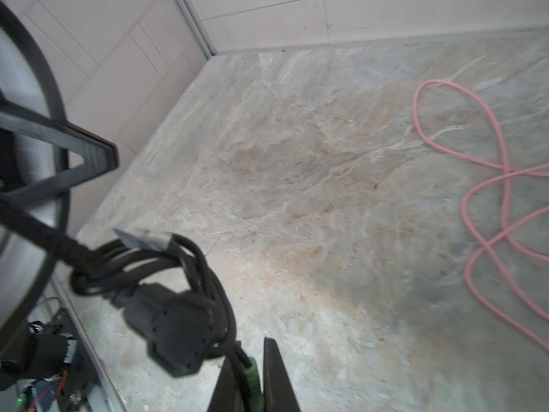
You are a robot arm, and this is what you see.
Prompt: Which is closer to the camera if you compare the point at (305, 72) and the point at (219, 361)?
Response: point at (219, 361)

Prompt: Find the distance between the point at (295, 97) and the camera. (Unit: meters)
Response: 0.484

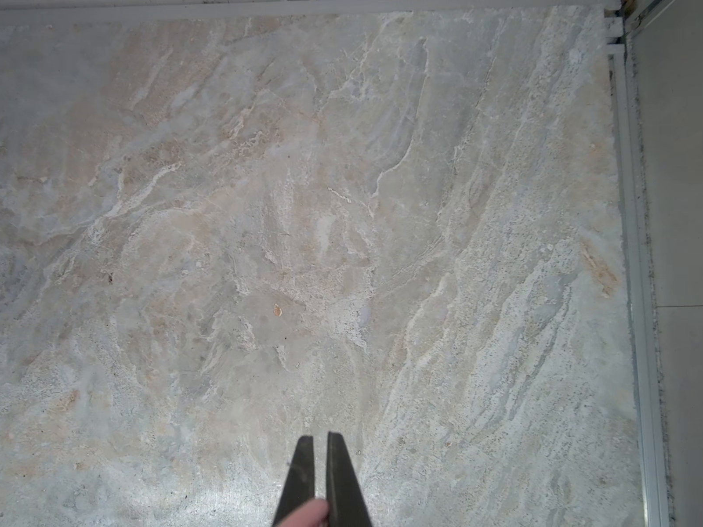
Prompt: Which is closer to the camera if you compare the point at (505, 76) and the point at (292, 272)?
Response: point at (292, 272)

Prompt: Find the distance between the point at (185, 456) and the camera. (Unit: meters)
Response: 0.261

